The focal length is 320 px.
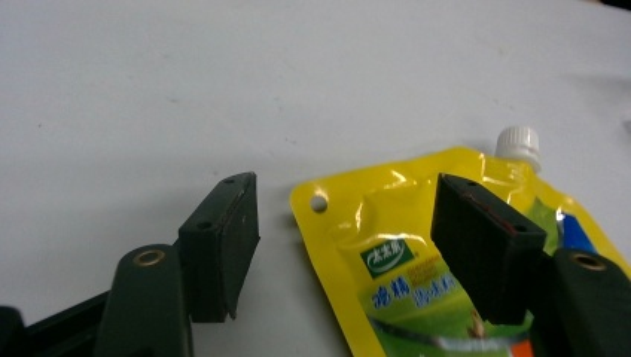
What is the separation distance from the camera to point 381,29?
0.226m

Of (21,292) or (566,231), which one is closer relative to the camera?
(21,292)

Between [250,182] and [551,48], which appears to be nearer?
[250,182]

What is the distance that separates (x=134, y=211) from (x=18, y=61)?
0.254ft

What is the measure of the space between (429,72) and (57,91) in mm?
205

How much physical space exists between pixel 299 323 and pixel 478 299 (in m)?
0.059

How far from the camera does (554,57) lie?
1.018 feet

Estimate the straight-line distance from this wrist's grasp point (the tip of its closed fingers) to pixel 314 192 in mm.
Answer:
17

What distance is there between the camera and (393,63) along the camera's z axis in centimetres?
21.0

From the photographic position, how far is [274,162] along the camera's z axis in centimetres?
14.0

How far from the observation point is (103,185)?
112mm

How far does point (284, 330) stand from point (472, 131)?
0.538ft

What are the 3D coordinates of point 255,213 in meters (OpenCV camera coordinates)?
(-0.018, 0.010, 0.097)

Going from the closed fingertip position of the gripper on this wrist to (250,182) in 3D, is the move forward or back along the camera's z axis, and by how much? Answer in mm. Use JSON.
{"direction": "back", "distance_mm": 20}

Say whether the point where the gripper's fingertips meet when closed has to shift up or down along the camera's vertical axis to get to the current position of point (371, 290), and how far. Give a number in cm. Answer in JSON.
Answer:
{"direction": "down", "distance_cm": 3.2}

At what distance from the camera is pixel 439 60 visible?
0.232m

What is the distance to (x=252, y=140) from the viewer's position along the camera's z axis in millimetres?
142

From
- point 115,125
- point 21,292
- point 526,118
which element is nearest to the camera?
point 21,292

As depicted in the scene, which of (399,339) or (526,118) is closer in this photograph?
(399,339)

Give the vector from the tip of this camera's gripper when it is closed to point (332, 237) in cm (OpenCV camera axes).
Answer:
(-0.3, 1.4, 0.7)

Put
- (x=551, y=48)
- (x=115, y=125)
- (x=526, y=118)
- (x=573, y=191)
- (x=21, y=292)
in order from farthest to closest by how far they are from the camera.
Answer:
(x=551, y=48) > (x=526, y=118) > (x=573, y=191) > (x=115, y=125) > (x=21, y=292)

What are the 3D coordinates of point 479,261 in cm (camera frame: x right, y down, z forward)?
(4.0, 2.0, 7.8)

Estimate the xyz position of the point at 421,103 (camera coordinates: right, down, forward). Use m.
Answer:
(0.065, -0.046, 0.198)

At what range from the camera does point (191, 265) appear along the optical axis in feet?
0.221

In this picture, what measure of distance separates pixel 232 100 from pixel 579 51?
1.268 ft

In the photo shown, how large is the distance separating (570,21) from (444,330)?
17.66 inches

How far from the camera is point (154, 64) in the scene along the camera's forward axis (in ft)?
0.473
